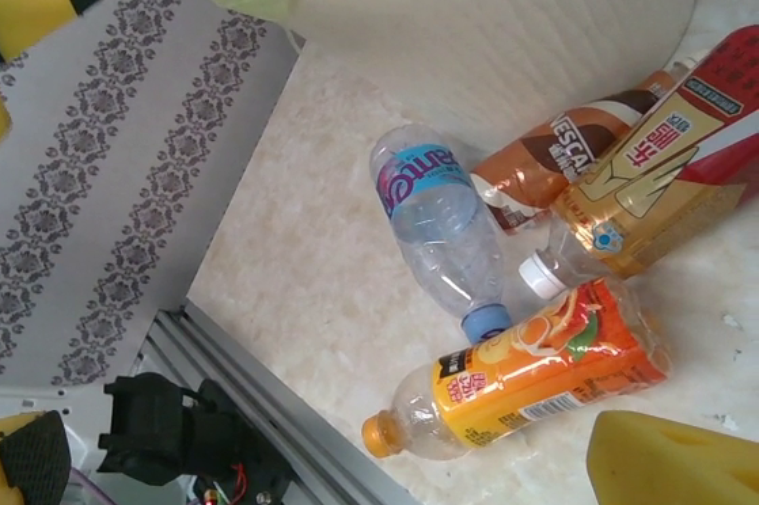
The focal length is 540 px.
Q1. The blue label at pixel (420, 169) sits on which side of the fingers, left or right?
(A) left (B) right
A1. (B)

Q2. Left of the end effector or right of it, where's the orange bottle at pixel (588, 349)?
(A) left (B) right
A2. (B)

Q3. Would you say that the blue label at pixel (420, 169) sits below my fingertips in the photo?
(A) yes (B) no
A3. (B)

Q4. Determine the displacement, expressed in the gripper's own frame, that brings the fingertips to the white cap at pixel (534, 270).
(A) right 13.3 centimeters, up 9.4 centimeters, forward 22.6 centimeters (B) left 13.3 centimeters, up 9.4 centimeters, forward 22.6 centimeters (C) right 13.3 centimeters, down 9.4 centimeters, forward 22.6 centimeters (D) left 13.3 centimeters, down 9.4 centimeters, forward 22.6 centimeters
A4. (C)

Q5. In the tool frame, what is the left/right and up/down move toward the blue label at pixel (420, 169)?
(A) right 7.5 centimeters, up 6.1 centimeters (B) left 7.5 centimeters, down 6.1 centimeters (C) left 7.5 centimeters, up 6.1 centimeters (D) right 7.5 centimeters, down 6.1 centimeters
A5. (D)

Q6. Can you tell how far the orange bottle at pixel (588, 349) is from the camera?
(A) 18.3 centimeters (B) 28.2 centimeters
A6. (B)

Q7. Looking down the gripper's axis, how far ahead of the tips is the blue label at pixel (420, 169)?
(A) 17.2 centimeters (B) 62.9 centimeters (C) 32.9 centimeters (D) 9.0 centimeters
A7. (C)

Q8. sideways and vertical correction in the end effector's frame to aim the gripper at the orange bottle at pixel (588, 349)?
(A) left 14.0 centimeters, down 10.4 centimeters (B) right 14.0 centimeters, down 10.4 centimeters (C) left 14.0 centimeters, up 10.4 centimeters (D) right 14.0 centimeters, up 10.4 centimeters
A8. (B)

